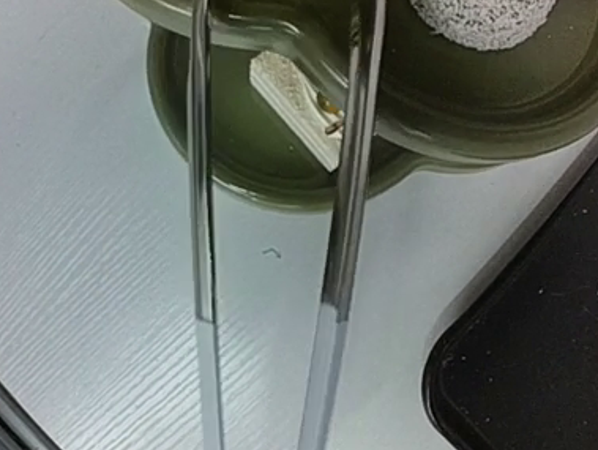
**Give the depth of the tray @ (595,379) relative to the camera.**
Around 29.7 cm.

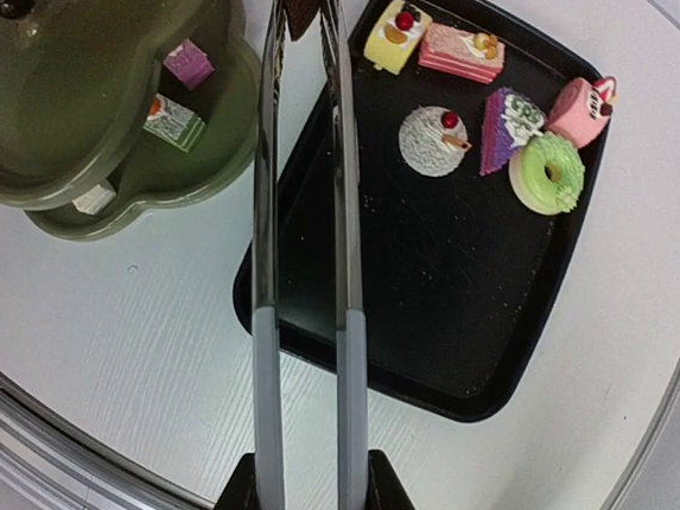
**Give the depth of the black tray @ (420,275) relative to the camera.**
Around 32.2 cm.

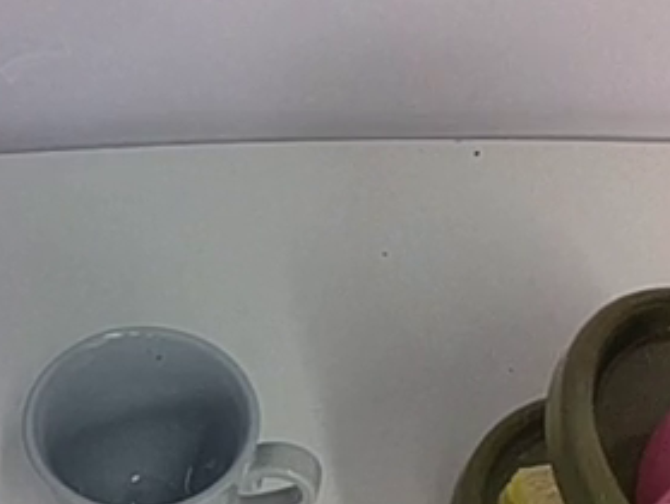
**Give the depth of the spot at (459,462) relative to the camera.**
Around 40.4 cm.

